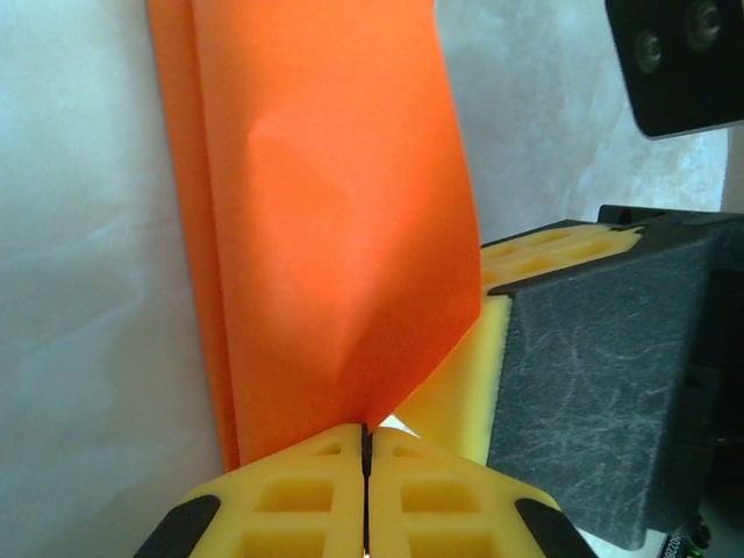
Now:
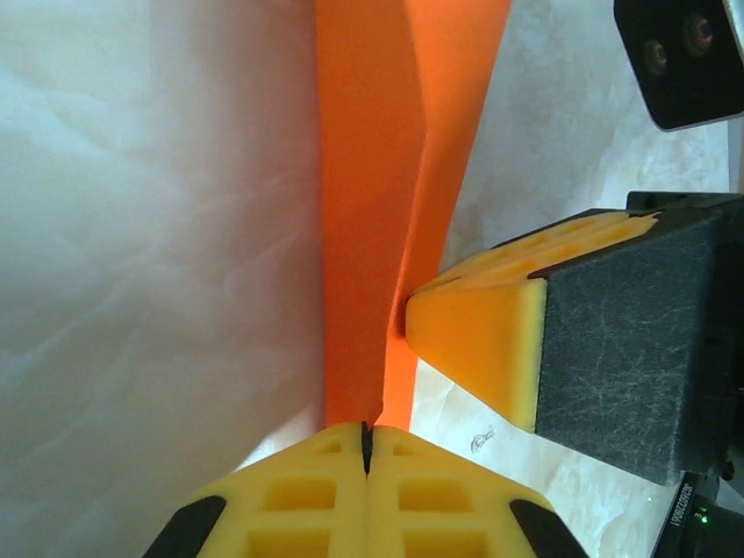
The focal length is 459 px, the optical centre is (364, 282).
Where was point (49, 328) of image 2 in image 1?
out of view
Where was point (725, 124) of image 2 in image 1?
[725, 133]
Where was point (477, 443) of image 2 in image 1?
hidden
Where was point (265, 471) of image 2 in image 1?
on the gripper
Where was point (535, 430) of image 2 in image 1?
moved
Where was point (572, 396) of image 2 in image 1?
moved
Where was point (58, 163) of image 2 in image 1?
out of view
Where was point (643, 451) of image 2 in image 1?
moved
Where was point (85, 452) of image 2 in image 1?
out of view
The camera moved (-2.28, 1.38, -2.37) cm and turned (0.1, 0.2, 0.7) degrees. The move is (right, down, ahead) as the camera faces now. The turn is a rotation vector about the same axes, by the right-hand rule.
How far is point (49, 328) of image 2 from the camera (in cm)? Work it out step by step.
Match in image 1: out of view, so can't triangulate
Depth ≈ 7.2 cm
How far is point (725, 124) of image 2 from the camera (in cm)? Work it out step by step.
Match in image 1: (725, 133)
Lens distortion: small
With the camera's turn undone = (725, 133) rotated by (-0.1, -0.2, -0.7) degrees = (720, 130)
Disparity in y = 130 - 124 = 6 px, too small to triangulate
Depth ≈ 41.3 cm
